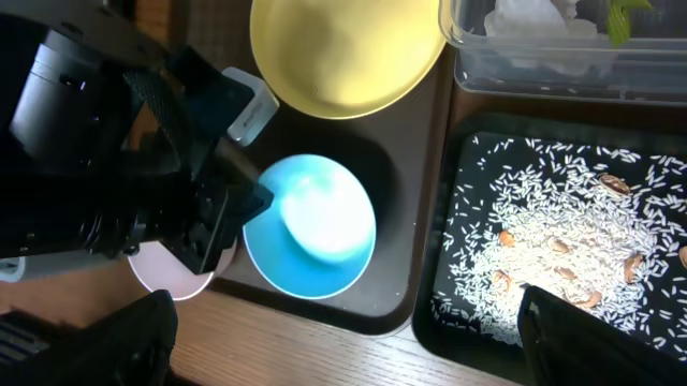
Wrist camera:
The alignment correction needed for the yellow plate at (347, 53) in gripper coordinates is 0.4 centimetres to the right and 5.5 centimetres up.
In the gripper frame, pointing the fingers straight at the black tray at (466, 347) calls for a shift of 10.2 centimetres to the right and 16.3 centimetres down.
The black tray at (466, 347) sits 23.4 centimetres from the gripper's fingertips.
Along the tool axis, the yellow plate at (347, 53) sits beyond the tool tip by 26.7 centimetres.
